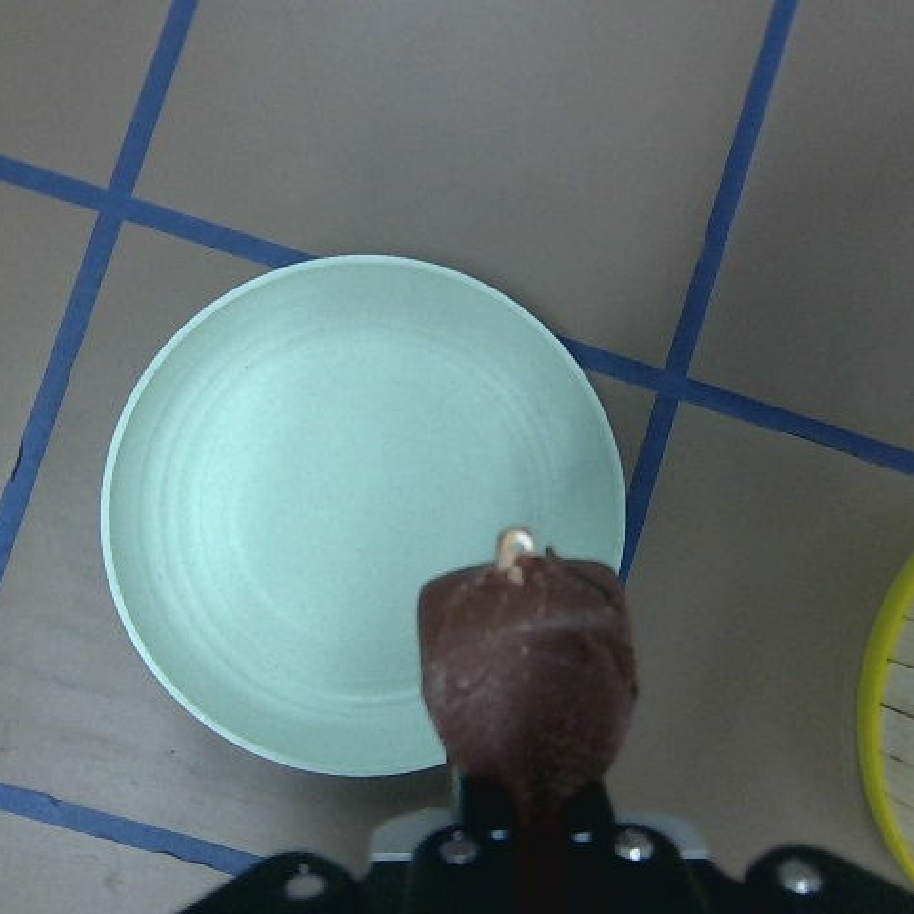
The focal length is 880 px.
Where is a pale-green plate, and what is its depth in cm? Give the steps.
Location: (334, 442)
Edge pixels: (177, 698), (519, 307)
Size in the image = √((519 − 177)² + (698 − 307)²) = 519 px
True size ≈ 19.8 cm
Distance from the camera = focal length × true size / size in the image = 880 × 19.8 / 519 = 33.6 cm
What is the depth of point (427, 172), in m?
0.367
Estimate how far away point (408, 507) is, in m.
0.360
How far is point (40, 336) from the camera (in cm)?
35.3
